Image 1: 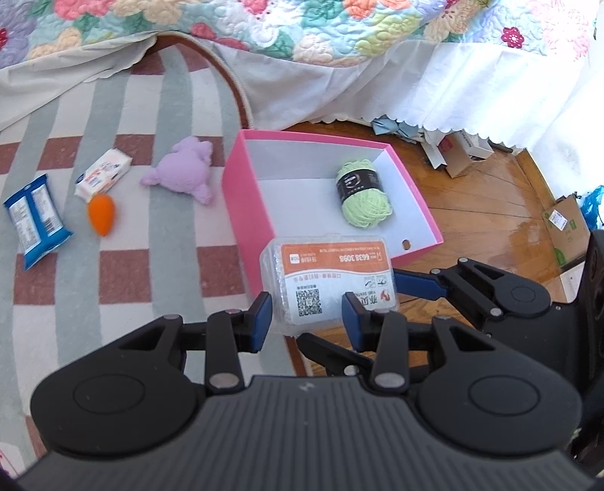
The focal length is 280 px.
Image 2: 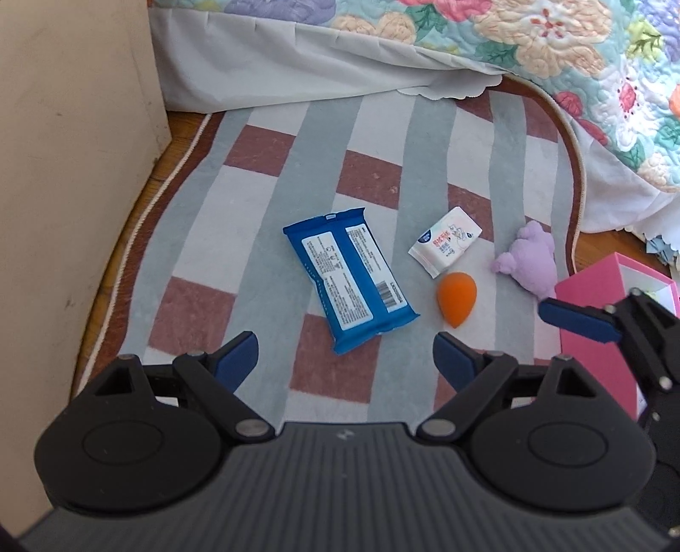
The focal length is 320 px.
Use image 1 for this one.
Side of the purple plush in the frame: left.
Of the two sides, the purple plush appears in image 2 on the right.
